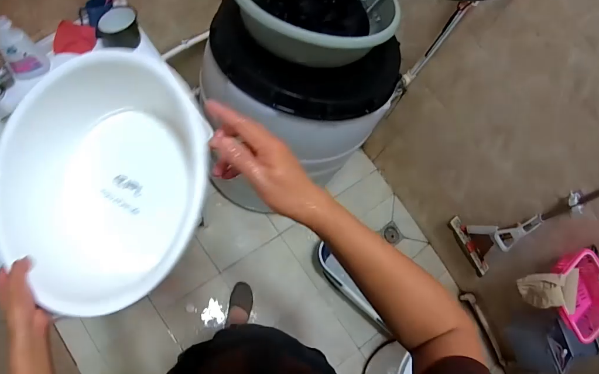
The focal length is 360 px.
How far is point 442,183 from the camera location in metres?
1.391

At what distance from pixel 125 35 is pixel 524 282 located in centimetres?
132.7

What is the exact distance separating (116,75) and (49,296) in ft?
1.143

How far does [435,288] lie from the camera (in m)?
0.365

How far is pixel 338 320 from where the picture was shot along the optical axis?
1378 millimetres

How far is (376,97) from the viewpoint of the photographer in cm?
86.0

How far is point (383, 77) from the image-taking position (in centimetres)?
88.7

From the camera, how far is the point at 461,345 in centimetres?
33.4

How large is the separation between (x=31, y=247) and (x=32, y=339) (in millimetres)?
155

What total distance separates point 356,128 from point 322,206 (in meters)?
0.660

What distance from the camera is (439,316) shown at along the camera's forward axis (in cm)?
34.5

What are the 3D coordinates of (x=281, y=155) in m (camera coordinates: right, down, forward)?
(-0.018, -0.032, 0.366)

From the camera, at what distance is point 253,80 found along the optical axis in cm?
79.0

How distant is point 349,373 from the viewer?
1.342 metres

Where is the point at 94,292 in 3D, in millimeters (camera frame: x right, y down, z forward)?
(-262, 132, 394)

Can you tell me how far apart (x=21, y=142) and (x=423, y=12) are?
3.972ft

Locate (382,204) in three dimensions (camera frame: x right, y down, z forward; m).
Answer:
(0.388, 0.074, 1.662)
